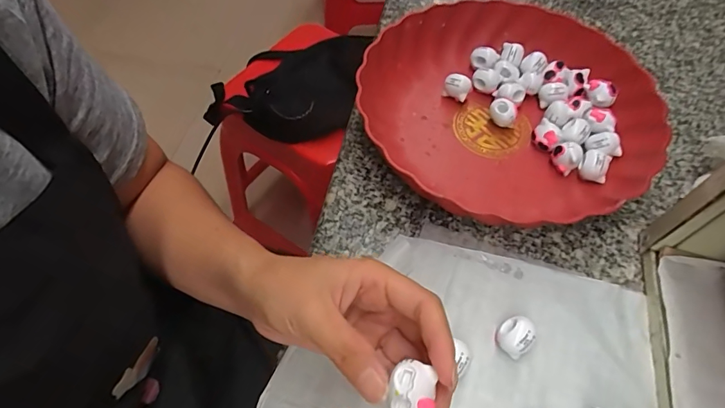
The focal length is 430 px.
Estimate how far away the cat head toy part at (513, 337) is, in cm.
28.3
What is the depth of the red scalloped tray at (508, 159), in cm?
37.3
